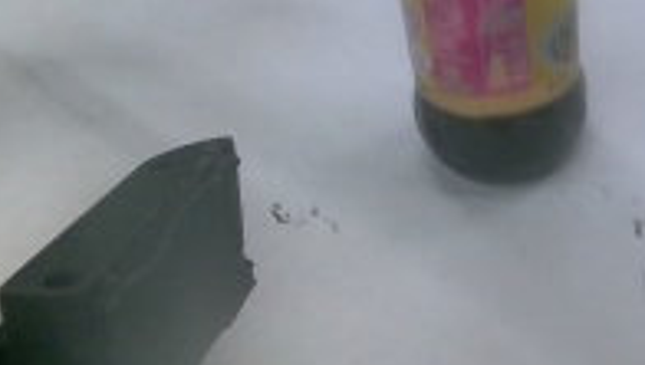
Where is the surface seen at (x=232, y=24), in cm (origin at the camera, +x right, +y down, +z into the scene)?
(-4.9, -8.9, 41.1)

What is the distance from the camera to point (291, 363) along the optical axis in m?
0.23

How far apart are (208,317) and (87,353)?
19 mm

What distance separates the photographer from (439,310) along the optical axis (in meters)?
0.23

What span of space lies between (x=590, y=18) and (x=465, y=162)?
13.5 centimetres

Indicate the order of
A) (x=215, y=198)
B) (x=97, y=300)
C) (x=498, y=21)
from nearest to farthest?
(x=97, y=300) → (x=215, y=198) → (x=498, y=21)

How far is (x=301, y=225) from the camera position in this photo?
0.27 m

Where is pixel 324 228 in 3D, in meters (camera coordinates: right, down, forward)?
(0.002, 0.016, 0.266)

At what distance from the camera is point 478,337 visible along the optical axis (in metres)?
0.21

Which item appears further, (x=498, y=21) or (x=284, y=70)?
(x=284, y=70)

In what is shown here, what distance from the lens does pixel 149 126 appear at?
346 mm

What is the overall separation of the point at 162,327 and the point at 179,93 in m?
0.29

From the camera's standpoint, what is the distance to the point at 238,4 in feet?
1.40

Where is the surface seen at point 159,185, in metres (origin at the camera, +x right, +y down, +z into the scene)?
(-0.018, 0.000, 0.089)

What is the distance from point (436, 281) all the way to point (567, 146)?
7.0 cm

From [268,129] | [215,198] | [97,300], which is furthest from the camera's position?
[268,129]

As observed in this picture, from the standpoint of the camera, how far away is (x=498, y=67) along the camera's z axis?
0.22 meters

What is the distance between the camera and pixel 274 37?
38.7cm

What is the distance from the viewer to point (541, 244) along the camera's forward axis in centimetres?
23.4

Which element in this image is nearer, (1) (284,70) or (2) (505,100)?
(2) (505,100)

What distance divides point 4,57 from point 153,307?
403mm

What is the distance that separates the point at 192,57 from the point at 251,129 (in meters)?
0.09

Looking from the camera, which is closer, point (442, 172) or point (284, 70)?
point (442, 172)
